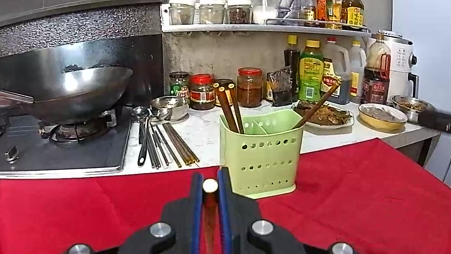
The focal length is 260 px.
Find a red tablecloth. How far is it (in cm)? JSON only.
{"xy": [62, 225], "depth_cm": 35.4}
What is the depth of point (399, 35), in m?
0.821
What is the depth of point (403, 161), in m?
0.501
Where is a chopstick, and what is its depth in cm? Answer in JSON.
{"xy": [209, 186], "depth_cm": 11.2}
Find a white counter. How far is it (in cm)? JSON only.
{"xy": [208, 141], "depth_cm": 66.4}
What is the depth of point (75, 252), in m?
0.064
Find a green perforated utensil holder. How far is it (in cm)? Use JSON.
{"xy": [260, 158], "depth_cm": 41.0}
